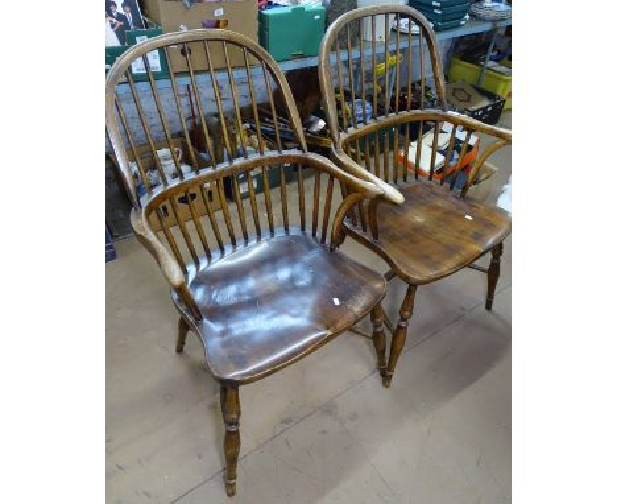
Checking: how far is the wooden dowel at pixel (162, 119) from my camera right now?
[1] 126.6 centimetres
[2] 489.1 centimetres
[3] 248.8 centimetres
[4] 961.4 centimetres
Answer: [1] 126.6 centimetres
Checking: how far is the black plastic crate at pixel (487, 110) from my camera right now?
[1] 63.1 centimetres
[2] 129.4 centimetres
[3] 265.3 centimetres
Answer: [3] 265.3 centimetres
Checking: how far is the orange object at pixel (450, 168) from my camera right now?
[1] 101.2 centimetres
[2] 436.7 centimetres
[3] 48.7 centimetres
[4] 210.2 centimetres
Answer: [4] 210.2 centimetres
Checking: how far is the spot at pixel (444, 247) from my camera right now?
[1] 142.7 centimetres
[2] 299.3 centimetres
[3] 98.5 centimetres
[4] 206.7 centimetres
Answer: [1] 142.7 centimetres
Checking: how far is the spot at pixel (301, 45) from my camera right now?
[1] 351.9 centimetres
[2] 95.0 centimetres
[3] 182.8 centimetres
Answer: [3] 182.8 centimetres
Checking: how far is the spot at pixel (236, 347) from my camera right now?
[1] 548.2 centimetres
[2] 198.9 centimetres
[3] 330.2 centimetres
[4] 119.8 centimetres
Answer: [4] 119.8 centimetres
